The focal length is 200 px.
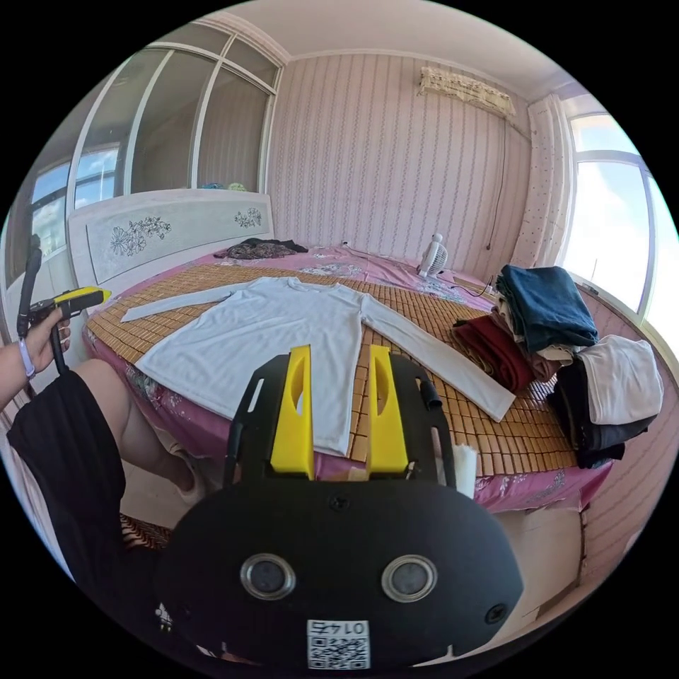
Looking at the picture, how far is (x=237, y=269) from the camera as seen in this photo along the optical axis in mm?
1005

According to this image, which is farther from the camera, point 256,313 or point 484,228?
point 484,228

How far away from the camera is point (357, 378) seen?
394 mm

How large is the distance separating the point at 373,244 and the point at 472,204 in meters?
1.144

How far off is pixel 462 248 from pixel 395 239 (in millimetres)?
729

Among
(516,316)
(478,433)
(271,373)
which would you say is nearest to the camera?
(271,373)

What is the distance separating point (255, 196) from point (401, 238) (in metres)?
1.550

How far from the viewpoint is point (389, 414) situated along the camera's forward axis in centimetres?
7.5

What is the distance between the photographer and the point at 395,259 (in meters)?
1.675

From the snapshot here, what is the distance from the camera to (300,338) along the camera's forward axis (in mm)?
485

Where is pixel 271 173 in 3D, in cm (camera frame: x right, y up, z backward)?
(-74.9, 190.2, -160.0)

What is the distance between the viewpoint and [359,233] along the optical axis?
1873 mm

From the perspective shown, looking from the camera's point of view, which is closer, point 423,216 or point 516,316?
point 516,316

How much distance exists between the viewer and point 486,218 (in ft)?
4.762

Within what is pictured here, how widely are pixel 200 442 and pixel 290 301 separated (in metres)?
0.504

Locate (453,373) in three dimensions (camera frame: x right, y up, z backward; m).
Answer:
(0.267, -0.059, -0.428)

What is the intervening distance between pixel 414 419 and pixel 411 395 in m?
0.012

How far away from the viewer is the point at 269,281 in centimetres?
78.6

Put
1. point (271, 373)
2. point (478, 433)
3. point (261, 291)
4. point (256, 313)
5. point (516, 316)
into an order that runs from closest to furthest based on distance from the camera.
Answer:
point (271, 373) → point (478, 433) → point (516, 316) → point (256, 313) → point (261, 291)

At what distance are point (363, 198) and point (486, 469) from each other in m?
2.216

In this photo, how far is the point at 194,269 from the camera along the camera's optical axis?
3.250 ft

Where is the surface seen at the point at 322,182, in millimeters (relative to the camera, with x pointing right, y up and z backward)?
(-188, 1691, -1624)

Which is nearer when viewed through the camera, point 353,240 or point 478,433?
point 478,433
